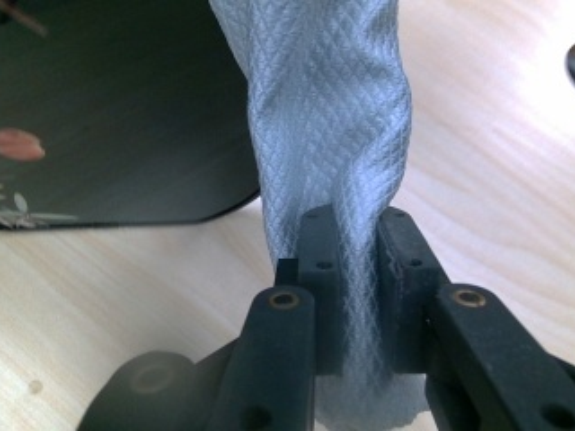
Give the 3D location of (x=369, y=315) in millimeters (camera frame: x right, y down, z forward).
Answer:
(19, 23, 87)

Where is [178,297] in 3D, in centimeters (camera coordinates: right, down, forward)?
(-5.7, 4.3, 21.0)

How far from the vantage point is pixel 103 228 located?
218mm

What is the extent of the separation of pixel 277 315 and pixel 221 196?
14.2 centimetres

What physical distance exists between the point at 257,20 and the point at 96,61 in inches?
2.00

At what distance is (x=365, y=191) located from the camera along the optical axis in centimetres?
9.0

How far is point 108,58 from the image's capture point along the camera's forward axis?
112 mm

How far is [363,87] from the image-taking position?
0.093 m

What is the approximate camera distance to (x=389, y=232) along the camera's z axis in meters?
0.085

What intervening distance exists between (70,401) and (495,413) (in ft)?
0.689

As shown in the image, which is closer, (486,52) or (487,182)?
(487,182)

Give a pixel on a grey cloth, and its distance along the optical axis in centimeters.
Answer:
(324, 135), 9.8 centimeters

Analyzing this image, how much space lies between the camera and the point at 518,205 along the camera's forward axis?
23.0 cm

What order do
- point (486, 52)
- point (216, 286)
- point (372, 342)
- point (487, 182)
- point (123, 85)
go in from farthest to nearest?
point (486, 52) > point (487, 182) > point (216, 286) > point (123, 85) > point (372, 342)

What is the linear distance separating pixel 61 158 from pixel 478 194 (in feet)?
0.713

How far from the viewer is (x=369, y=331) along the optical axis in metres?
0.087

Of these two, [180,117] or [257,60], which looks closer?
[257,60]

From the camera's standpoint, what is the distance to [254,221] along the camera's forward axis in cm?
22.2
